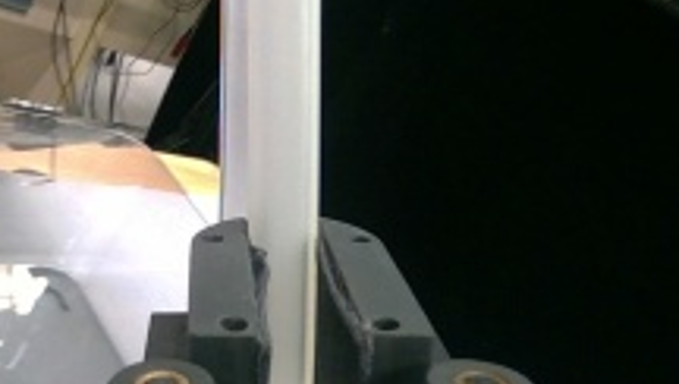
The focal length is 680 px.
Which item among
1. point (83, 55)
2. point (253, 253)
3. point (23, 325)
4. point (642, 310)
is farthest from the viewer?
point (83, 55)

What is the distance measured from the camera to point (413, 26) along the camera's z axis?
1.368m

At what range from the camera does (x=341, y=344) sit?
0.084 meters

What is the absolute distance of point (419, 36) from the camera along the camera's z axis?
1.357m

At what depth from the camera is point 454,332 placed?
123.6cm

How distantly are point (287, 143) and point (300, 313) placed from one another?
0.024 m

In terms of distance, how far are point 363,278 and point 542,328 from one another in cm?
112.2

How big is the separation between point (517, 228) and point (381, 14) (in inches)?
20.16

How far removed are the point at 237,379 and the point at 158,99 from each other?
2.015 m

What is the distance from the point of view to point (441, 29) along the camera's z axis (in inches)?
52.21

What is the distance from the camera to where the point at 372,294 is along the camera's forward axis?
3.36 inches

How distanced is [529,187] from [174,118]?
2.571 feet

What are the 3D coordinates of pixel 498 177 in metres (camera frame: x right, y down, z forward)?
(0.260, -0.021, 1.229)

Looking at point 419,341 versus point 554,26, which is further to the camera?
point 554,26

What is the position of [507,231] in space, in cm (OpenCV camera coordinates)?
(27.1, 6.8, 120.5)

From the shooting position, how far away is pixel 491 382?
2.92 inches

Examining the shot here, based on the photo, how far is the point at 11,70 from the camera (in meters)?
1.692

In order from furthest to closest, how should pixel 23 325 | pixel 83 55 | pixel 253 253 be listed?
pixel 83 55, pixel 23 325, pixel 253 253

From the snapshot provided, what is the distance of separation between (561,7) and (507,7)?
0.100 m

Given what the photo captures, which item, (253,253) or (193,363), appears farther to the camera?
(253,253)

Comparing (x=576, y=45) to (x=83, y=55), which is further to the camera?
(x=83, y=55)

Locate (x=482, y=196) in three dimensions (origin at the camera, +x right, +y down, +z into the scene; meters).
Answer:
(0.238, 0.011, 1.245)

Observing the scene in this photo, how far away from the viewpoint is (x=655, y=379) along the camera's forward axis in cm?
104.6
